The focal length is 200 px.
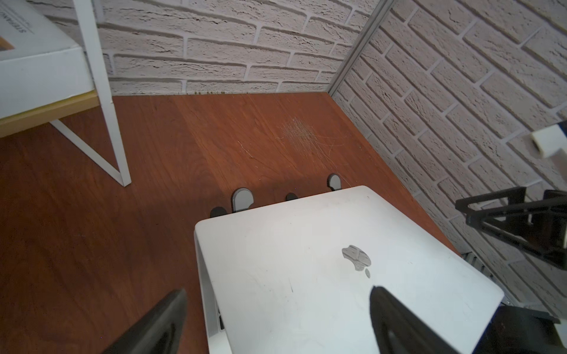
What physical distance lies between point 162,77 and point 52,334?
44.9 cm

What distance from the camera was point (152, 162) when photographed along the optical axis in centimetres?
36.4

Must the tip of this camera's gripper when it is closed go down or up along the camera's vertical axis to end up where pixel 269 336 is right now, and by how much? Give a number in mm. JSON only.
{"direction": "down", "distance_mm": 56}

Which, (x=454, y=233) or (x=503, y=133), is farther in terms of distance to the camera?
(x=454, y=233)

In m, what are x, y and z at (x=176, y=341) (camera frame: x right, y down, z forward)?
(-0.044, 0.063, 0.084)

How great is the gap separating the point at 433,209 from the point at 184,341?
0.78m

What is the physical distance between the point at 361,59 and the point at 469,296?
0.75 meters

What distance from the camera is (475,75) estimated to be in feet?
1.72

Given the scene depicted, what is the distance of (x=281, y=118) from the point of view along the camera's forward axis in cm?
58.5

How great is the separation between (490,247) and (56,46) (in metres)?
0.95

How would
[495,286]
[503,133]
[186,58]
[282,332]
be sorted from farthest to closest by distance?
[503,133] > [186,58] > [495,286] > [282,332]

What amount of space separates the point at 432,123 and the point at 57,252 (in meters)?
0.88

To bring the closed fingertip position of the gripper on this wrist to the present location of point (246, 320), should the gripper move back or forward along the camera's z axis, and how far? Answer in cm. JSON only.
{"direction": "forward", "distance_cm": 5.6}

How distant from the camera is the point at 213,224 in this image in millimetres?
215

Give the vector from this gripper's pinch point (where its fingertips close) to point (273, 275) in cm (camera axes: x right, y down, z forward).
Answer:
(-0.5, 3.0, 9.0)

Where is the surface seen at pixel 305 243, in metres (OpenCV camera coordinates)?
(0.030, 0.064, 0.224)

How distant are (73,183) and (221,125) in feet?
0.92

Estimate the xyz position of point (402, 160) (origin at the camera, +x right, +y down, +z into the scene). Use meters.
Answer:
(0.438, -0.072, 0.705)

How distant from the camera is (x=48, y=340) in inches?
8.49

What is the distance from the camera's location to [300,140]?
0.56m

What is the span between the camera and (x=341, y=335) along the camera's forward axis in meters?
0.16

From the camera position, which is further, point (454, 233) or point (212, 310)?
point (454, 233)

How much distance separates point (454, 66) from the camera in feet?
1.80

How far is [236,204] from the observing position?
0.807 feet

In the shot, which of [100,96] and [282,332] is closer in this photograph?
[282,332]

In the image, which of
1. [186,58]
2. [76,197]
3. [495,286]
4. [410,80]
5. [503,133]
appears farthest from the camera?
[410,80]

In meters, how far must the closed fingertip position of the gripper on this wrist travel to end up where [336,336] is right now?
0.10
